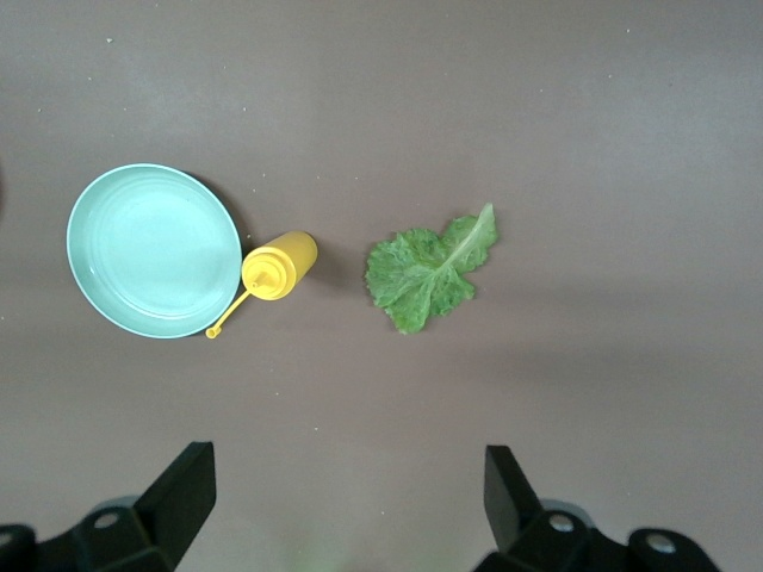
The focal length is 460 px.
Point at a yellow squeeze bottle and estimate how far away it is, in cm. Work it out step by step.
Position in the image: (274, 267)
Edges: (244, 260), (267, 300)
Size in the image = √((267 - 244)² + (300 - 260)²) = 46 px
Actual size ≈ 3.9 cm
Distance = focal length · actual size / size in the image = 460 · 3.9 / 46 = 39.0 cm
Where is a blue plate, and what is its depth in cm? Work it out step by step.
Position in the image: (152, 241)
Edges: (89, 186), (218, 315)
Size in the image = √((218 - 89)² + (315 - 186)²) = 182 px
Actual size ≈ 19.8 cm
Distance = focal length · actual size / size in the image = 460 · 19.8 / 182 = 50.0 cm
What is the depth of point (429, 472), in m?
0.60
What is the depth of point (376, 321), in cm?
55.5
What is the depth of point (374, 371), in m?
0.57
